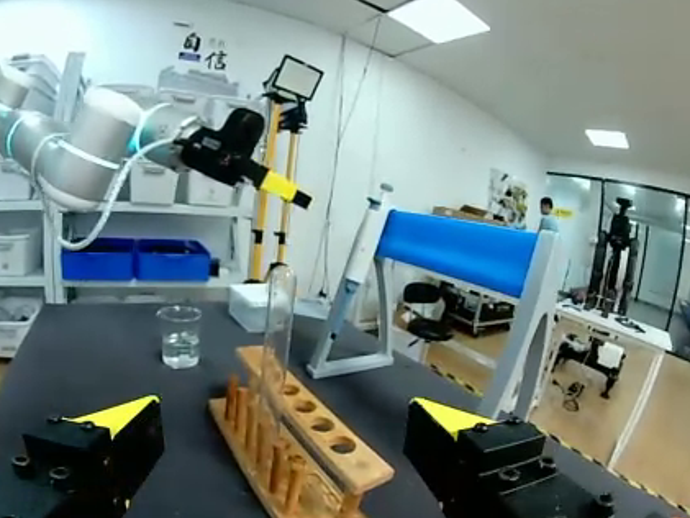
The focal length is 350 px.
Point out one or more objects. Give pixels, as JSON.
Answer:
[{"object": "rack", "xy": [305, 458]}]

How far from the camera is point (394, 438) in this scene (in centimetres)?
38.3

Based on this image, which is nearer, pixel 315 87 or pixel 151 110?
pixel 151 110

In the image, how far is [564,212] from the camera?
512.8 cm

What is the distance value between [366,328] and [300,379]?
2.59 m

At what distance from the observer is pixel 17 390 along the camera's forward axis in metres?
0.27

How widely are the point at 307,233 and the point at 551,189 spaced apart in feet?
16.05

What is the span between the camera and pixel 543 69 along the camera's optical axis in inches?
99.09

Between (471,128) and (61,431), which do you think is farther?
(471,128)

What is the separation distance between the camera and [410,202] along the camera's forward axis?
3.43 metres

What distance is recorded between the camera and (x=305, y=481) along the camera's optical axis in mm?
275

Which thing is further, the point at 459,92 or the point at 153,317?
the point at 459,92

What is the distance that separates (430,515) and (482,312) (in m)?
3.32

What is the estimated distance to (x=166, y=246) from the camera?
2.03 metres

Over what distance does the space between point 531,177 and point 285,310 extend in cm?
586.2

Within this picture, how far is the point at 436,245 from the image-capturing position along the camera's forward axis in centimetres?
41.3

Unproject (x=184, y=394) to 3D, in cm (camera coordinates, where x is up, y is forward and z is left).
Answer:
(-18.0, 39.9, 20.9)

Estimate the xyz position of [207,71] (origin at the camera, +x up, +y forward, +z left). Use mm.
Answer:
(1385, 2099, 932)
